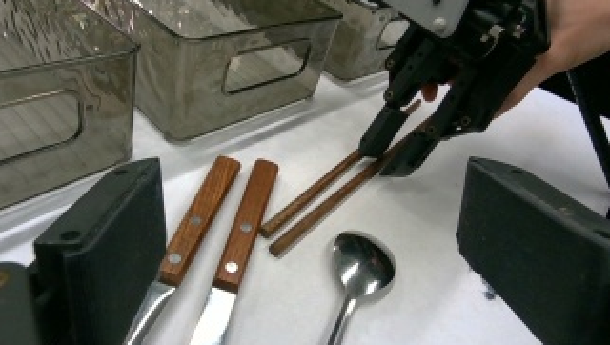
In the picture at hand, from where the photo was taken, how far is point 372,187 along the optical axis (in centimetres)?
29.6

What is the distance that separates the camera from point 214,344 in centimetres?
17.9

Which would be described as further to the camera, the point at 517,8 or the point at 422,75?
the point at 422,75

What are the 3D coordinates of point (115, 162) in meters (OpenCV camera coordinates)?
(-0.112, -0.006, 0.237)

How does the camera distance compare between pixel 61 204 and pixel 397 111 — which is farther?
pixel 397 111

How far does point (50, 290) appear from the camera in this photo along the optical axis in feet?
0.206

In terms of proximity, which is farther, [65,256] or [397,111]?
[397,111]

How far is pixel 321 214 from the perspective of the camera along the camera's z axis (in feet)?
0.841

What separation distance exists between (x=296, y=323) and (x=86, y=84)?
0.498ft

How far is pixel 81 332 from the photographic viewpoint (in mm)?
66

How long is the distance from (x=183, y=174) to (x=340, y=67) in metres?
0.203

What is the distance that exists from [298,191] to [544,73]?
16.8 cm

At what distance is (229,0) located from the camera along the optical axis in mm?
400

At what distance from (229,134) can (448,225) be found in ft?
0.538

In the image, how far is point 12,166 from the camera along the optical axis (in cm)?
18.5

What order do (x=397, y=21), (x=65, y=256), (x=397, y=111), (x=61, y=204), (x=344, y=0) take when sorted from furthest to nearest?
1. (x=397, y=21)
2. (x=344, y=0)
3. (x=397, y=111)
4. (x=61, y=204)
5. (x=65, y=256)

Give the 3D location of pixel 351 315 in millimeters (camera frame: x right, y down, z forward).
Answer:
(23, 72, 213)

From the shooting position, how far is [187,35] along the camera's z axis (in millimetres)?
391

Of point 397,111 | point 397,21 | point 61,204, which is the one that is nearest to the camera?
point 61,204

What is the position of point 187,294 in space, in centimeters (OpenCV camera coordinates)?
(-5.6, 5.8, 19.6)

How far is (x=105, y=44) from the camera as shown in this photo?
0.732 ft

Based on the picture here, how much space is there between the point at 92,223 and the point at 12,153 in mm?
204

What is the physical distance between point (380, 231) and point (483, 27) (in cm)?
13.1
